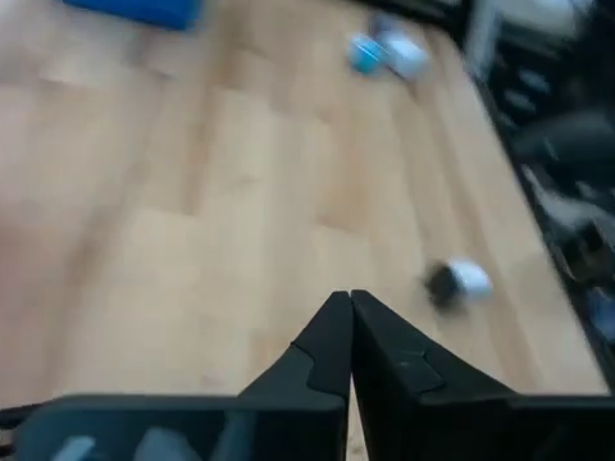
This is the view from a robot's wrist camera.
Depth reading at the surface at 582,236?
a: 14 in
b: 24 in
a
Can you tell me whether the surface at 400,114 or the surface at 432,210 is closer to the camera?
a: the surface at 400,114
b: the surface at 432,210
b
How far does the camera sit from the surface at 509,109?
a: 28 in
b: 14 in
a
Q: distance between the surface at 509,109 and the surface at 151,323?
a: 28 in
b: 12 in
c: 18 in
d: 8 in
a
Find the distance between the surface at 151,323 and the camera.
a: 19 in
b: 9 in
b
